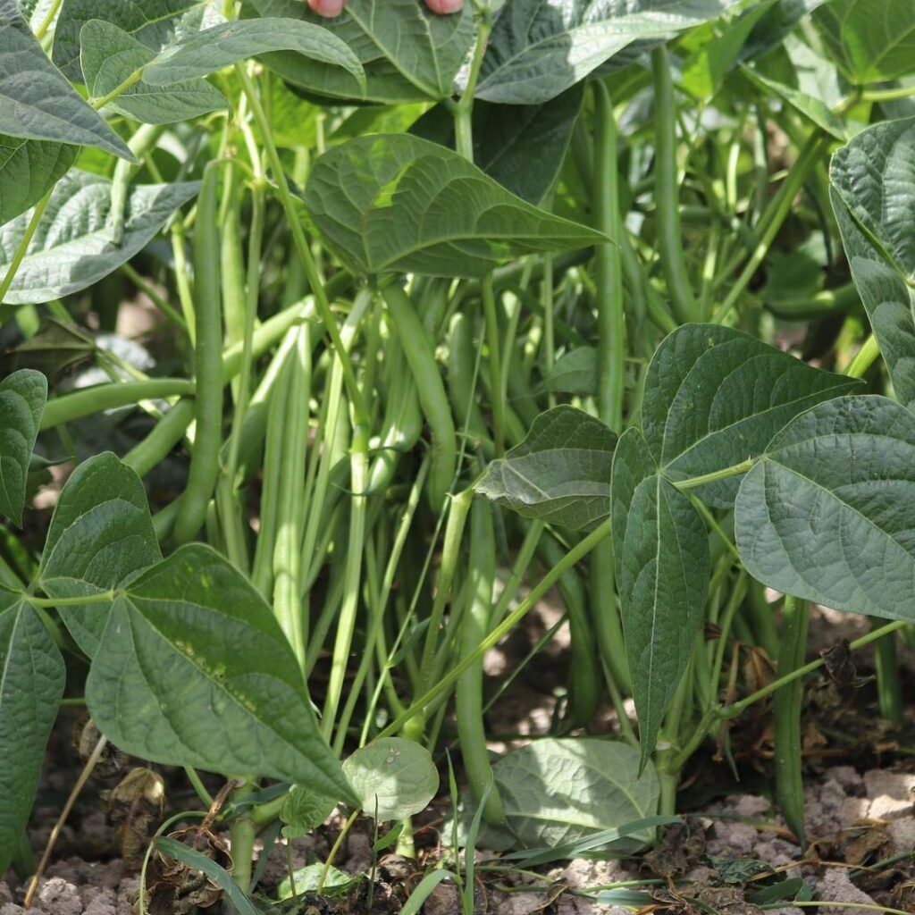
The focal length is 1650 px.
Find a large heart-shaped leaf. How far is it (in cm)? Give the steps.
Pixel: (655, 578)
Edges: (633, 427), (644, 762)
Size in the image = sqrt((644 - 633)^2 + (762 - 427)^2) = 335 px
Actual size: about 10.2 cm
Distance = focal length * actual size / size in the image = 1650 * 10.2 / 335 = 50.2 cm
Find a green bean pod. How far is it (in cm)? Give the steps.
Pixel: (205, 359)
Edges: (191, 538), (214, 162)
Size in the image = sqrt((214 - 191)^2 + (538 - 162)^2) = 377 px
Actual size: about 13.5 cm
Distance = focal length * actual size / size in the image = 1650 * 13.5 / 377 = 59.1 cm
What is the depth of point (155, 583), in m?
0.478
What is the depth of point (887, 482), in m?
0.500
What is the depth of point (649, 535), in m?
0.503
